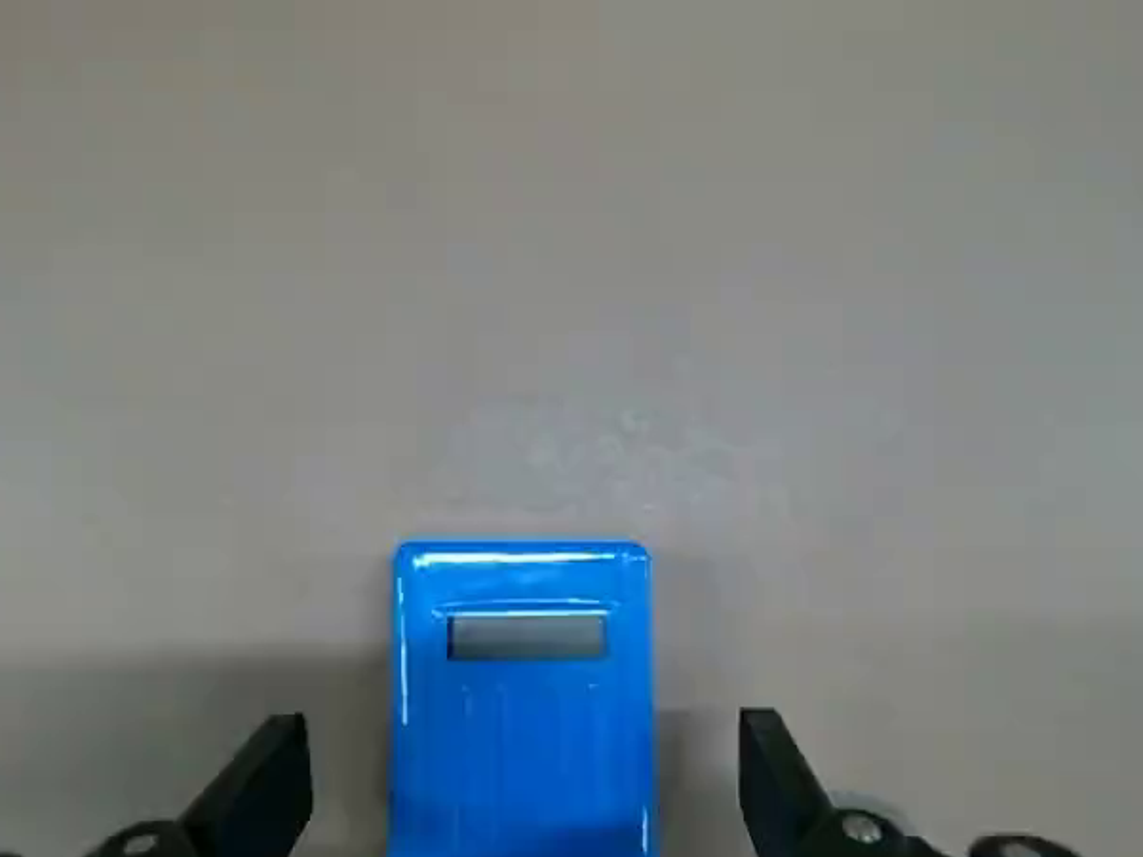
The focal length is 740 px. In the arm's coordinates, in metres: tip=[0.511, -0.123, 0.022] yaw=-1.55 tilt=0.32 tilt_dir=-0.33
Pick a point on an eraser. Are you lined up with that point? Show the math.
Eraser: at (522, 713)
Spot straight below the gripper: (530, 717)
Gap right in the image ≈ -0.002 m
Gap up in the image ≈ 0.002 m
Image right, in the arm's axes = (cos(yaw), sin(yaw)) = (cos(-1.55), sin(-1.55)) = (0.021, -1.000)
Image up, in the arm's axes = (-sin(yaw), cos(yaw)) = (1.000, 0.021)
Move = gap right × image right + gap up × image up = -0.002 × (0.021, -1.000) + 0.002 × (1.000, 0.021) = (0.002, 0.002) m
New position = tip + move = (0.511, -0.123) + (0.002, 0.002) = (0.513, -0.121) m
Distance to move = √(0.002² + 0.002²) = 0.003 m
Lined up (within 0.02 m)? 0.003 < 0.02, so yes
